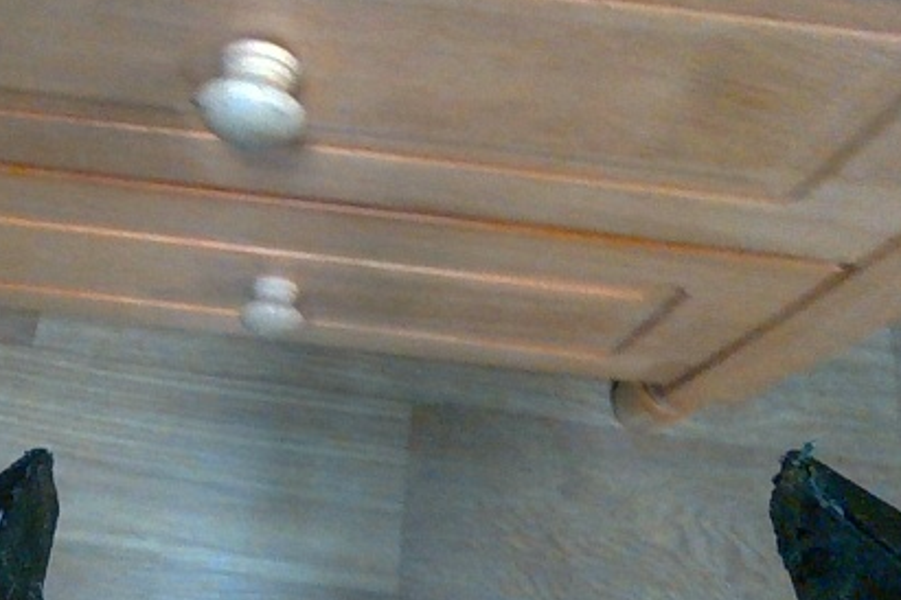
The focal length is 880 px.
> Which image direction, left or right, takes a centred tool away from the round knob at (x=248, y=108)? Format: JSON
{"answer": "right"}
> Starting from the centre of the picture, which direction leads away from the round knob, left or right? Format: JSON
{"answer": "right"}
